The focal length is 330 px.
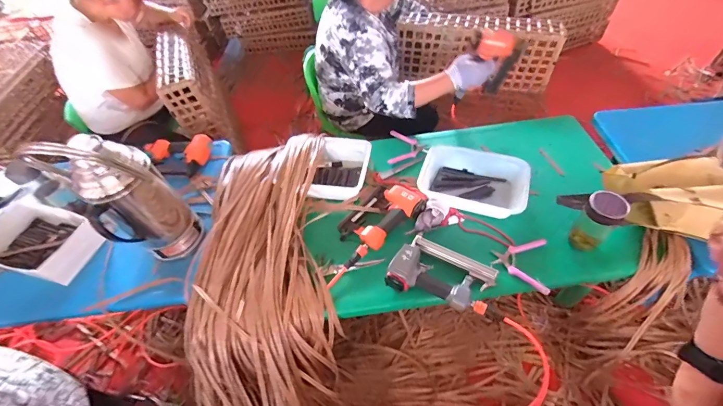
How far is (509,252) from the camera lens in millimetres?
832

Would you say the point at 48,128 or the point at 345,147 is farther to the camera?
the point at 48,128

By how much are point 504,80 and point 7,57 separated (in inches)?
105.74

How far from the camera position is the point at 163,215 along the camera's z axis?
2.662ft

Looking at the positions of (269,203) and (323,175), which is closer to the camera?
(269,203)

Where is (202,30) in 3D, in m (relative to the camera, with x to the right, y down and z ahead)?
(-1.118, -1.214, 2.360)

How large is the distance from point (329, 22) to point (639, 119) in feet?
3.56

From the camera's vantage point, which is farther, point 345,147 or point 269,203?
point 345,147

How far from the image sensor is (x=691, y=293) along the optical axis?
46.40 inches

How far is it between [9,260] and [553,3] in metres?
2.81

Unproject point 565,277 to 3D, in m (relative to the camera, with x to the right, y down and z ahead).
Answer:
(0.486, 0.177, 0.798)

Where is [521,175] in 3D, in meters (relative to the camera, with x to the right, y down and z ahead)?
(0.458, -0.078, 0.959)

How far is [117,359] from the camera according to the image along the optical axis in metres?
1.18

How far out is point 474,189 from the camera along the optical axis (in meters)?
0.97

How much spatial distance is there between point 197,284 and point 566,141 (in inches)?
45.67

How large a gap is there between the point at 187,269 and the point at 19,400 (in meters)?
0.37

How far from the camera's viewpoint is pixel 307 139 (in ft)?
3.43

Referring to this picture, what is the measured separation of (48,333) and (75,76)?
0.96 metres

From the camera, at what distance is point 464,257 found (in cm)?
81.1

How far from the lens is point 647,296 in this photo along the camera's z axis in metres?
0.82

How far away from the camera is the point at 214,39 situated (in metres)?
2.42

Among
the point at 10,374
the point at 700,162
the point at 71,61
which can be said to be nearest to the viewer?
the point at 10,374

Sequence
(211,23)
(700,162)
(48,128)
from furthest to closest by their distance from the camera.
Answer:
(211,23) > (48,128) > (700,162)
